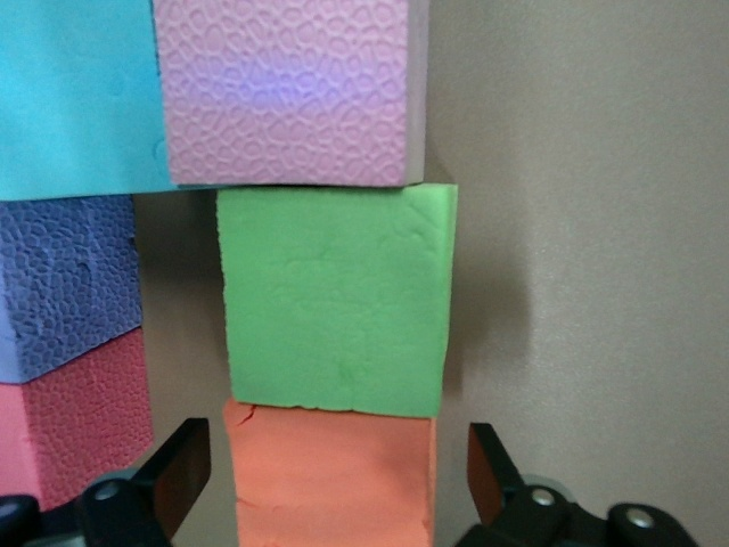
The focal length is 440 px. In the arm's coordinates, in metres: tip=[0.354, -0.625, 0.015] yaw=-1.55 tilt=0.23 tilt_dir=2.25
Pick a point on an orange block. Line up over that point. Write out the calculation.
Orange block: pixel (335, 479)
Where the gripper would land: (340, 445)
Offset right in the image ≈ 0.007 m
Offset up in the image ≈ 0.013 m, after correcting for the viewing angle (in raw pixels, the point is below the landing spot)
Image right, in the arm's axes = (cos(yaw), sin(yaw)) = (cos(-1.55), sin(-1.55)) = (0.021, -1.000)
Image up, in the arm's axes = (-sin(yaw), cos(yaw)) = (1.000, 0.021)
Move = offset right * image right + offset up * image up = 0.007 * (0.021, -1.000) + 0.013 * (1.000, 0.021) = (0.013, -0.007) m
New position = tip + move = (0.354, -0.625) + (0.013, -0.007) = (0.367, -0.632) m
Length of the move = sqrt(0.013^2 + (-0.007)^2) = 0.015 m
Already lined up (within 0.02 m)? 0.015 < 0.02, so yes
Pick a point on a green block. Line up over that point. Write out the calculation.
Green block: pixel (337, 272)
Where the gripper would land: (340, 445)
Offset right in the image ≈ 0.011 m
Offset up in the image ≈ 0.074 m
Image right, in the arm's axes = (cos(yaw), sin(yaw)) = (cos(-1.55), sin(-1.55)) = (0.021, -1.000)
Image up, in the arm's axes = (-sin(yaw), cos(yaw)) = (1.000, 0.021)
Move = offset right * image right + offset up * image up = 0.011 * (0.021, -1.000) + 0.074 * (1.000, 0.021) = (0.074, -0.009) m
New position = tip + move = (0.354, -0.625) + (0.074, -0.009) = (0.428, -0.634) m
Length of the move = sqrt(0.074^2 + (-0.009)^2) = 0.075 m
Already lined up (within 0.02 m)? 0.075 >= 0.02, so no
